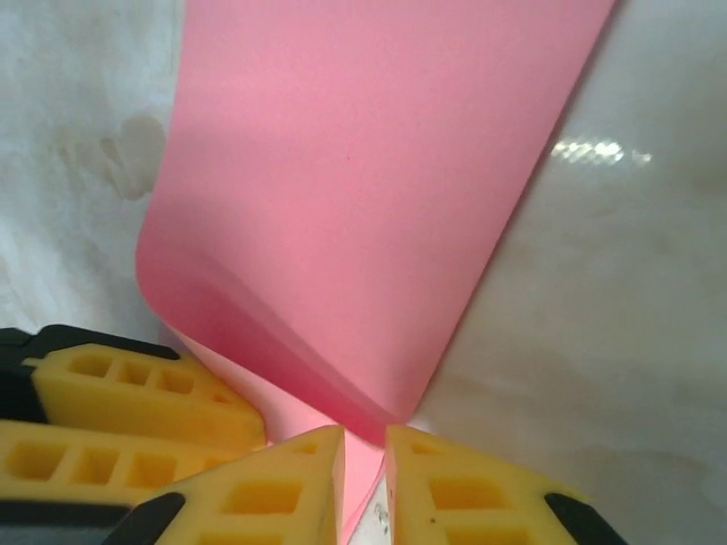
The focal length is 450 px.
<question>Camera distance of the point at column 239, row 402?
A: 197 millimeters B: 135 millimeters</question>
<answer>B</answer>
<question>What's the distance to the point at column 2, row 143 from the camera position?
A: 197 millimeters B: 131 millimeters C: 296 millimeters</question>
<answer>A</answer>
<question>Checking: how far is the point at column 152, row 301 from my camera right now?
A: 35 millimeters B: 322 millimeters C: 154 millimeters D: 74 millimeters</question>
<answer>C</answer>
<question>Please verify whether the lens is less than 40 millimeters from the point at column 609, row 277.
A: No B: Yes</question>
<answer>A</answer>
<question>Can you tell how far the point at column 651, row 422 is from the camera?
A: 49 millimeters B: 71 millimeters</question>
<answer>B</answer>
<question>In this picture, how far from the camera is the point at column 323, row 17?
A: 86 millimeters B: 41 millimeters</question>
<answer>A</answer>
